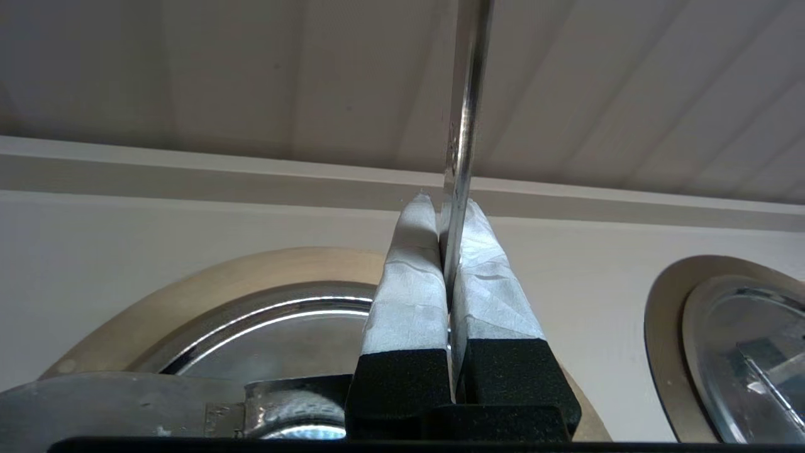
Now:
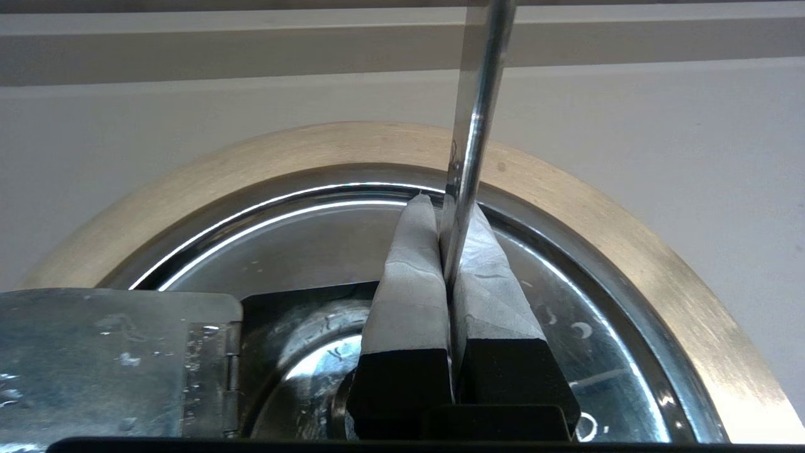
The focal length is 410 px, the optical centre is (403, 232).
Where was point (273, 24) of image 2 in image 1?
[281, 168]
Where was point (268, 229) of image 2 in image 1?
[264, 331]
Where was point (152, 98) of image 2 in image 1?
[168, 210]
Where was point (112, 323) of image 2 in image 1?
[144, 407]
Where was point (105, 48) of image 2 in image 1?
[141, 170]
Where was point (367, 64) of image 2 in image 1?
[347, 200]
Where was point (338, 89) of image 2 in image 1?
[322, 217]
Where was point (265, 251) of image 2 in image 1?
[261, 349]
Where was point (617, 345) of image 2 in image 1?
hidden
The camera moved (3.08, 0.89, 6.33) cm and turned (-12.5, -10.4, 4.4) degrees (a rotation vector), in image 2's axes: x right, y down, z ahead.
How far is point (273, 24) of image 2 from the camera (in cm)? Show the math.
In image 1: (281, 168)
Lens distortion: small
Without the rotation = (281, 168) rotated by (12.5, 10.4, -4.4) degrees = (346, 83)
Disparity in x = 346 − 273 = 73 px
Pixels from centre = 346 − 403 = -57 px
Depth = (focal length × move right − pixels from centre × move ahead) ÷ disparity = (410 × 3.08 − (-57) × 6.33) ÷ 73 = (1262.8 − (-360.81)) ÷ 73 = 1623.61 ÷ 73 = 22.2 cm
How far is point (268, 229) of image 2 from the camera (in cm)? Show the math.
In image 1: (264, 331)
Lens distortion: small
Without the rotation = (264, 331) rotated by (12.5, 10.4, -4.4) degrees = (350, 244)
Disparity in x = 350 − 268 = 82 px
Pixels from centre = 350 − 403 = -53 px
Depth = (focal length × move right − pixels from centre × move ahead) ÷ disparity = (410 × 3.08 − (-53) × 6.33) ÷ 82 = (1262.8 − (-335.49)) ÷ 82 = 1598.29 ÷ 82 = 19.5 cm
